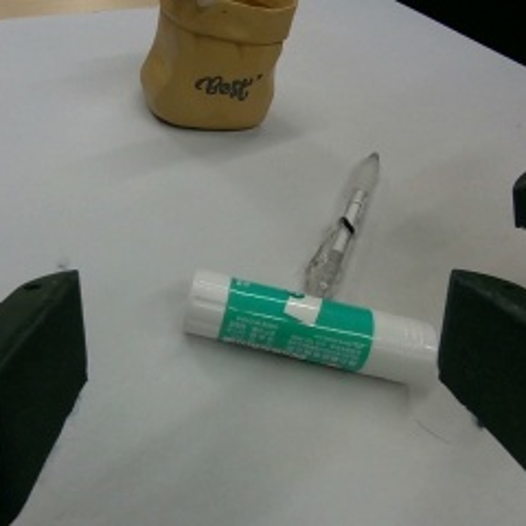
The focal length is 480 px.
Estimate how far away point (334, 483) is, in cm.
16.1
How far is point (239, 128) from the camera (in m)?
0.302
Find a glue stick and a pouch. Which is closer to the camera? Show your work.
Glue stick: at (310, 325), depth: about 17.8 cm
Pouch: at (218, 60), depth: about 26.3 cm
Compare the depths: 17.8 < 26.3
Closer to the camera: glue stick
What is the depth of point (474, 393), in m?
0.088
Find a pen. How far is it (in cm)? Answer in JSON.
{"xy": [342, 226], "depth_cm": 24.7}
